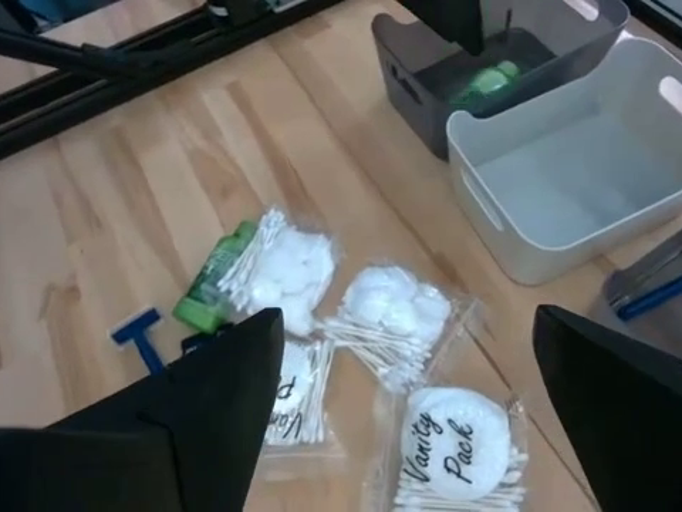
farther object (the surface at (492,114) | the surface at (117,398)):
The surface at (492,114).
the surface at (543,347) camera distance:
11 centimeters.
spatial distance the green bottle at (213,278) to the blue razor at (138,339):
8 centimeters.
viewer distance to the green bottle at (213,278):
38 centimeters.
deeper object, the surface at (517,175) vs the surface at (621,485):
The surface at (517,175).
measured depth of the blue razor at (138,339):
39 centimeters.
lens-to-surface at (290,380) distance:
33 centimeters.
